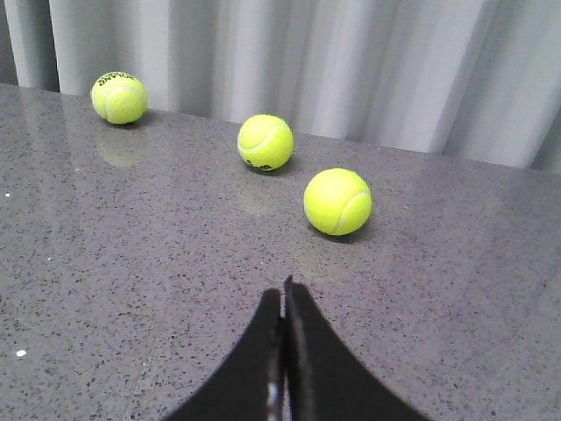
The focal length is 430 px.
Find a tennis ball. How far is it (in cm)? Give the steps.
Location: (119, 96)
Edges: (118, 72), (118, 124)
Size in the image = 124 − 72 = 52 px
Real size ≈ 6.5 cm
Distance from the camera = focal length × real size ÷ size in the image = 430 × 6.5 ÷ 52 = 53.8 cm
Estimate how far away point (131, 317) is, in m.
0.316
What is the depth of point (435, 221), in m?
0.488
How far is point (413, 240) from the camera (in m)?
0.448
